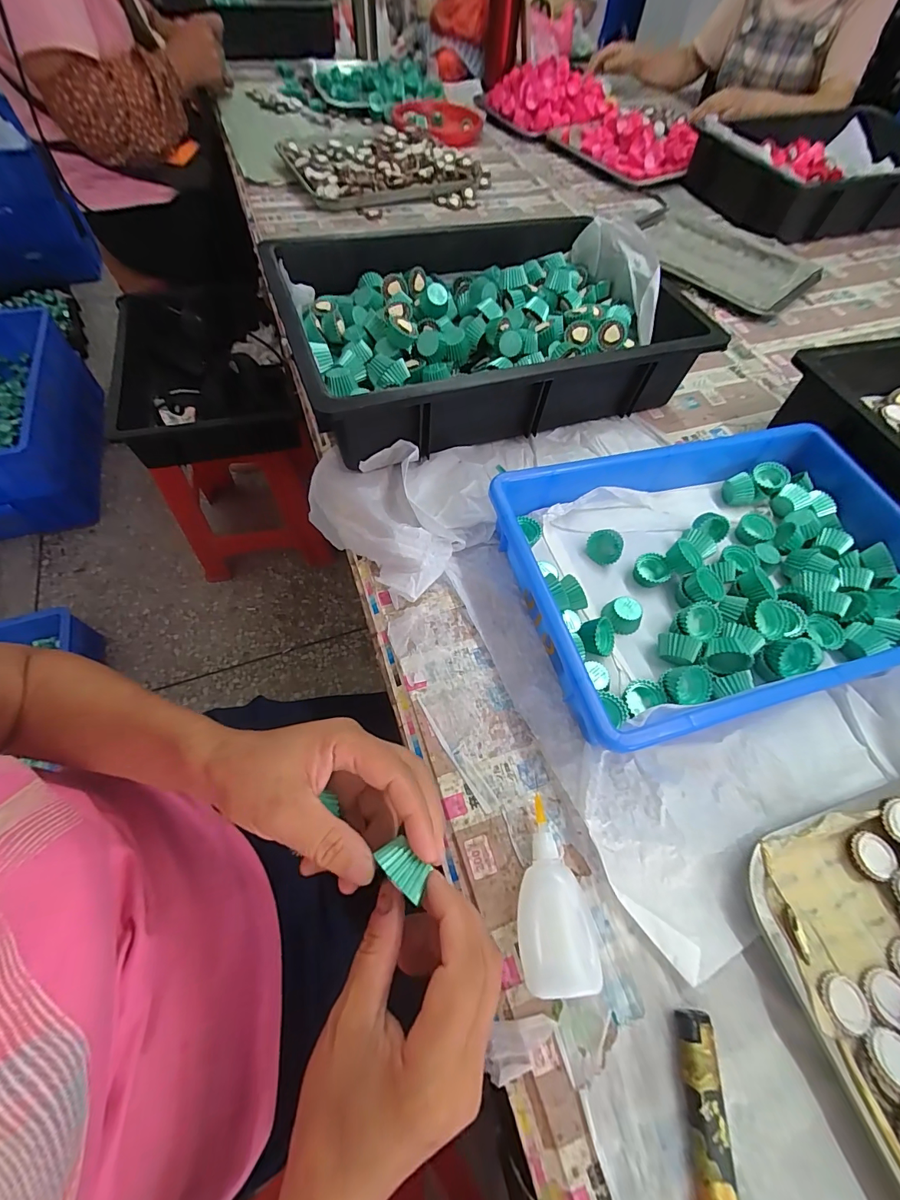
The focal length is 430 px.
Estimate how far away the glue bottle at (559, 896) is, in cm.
26.9
